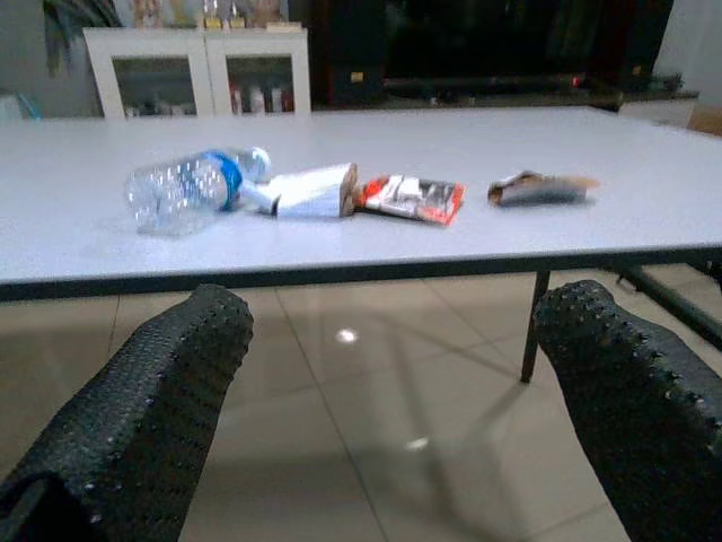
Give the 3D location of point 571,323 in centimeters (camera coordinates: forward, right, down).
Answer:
(8.9, 4.2, 1.2)

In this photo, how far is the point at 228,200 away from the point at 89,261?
0.119m

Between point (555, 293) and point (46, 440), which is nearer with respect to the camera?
point (46, 440)

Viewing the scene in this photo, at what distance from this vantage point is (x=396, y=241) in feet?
1.125

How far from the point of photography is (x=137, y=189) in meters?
0.353

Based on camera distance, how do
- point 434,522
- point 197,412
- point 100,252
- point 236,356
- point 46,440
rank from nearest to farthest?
point 46,440 < point 197,412 < point 236,356 < point 100,252 < point 434,522

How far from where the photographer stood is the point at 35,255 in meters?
0.322

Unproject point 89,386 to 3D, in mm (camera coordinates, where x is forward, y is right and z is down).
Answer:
(64, -37, 17)

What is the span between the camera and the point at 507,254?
0.331 meters

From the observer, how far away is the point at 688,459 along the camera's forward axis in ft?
0.194

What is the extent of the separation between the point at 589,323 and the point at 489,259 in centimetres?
25.3

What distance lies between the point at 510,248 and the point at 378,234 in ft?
0.325

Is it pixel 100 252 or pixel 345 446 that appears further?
pixel 345 446

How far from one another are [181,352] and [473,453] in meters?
0.987

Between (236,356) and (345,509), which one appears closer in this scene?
(236,356)

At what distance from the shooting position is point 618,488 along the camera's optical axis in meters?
0.073

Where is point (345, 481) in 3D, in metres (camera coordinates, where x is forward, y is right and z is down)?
(0.889, -0.021, 0.431)

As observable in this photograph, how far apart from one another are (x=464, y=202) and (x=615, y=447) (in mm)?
353

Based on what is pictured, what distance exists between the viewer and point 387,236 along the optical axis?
350 millimetres

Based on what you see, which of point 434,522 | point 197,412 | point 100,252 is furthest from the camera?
point 434,522

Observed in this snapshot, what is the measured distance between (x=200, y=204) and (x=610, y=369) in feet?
1.129

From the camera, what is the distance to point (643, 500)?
0.222 feet

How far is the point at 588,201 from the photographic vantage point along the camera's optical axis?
412 mm
